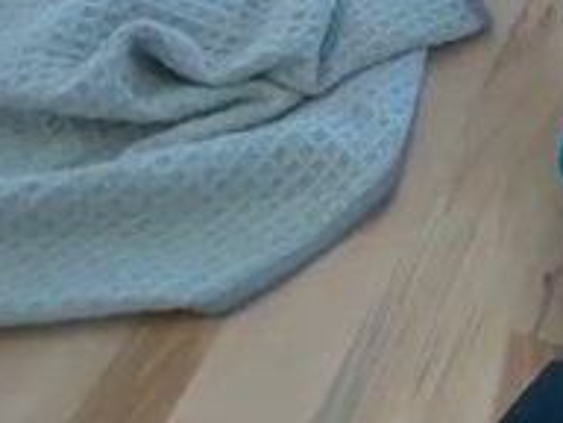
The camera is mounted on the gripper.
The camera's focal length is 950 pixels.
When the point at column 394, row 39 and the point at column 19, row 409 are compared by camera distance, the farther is the point at column 394, row 39.
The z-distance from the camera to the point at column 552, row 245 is 31.8 cm.
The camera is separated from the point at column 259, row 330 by 32.2 cm.
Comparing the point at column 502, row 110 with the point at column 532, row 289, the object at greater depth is the point at column 502, row 110.
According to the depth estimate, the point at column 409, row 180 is 34.8 cm from the camera.
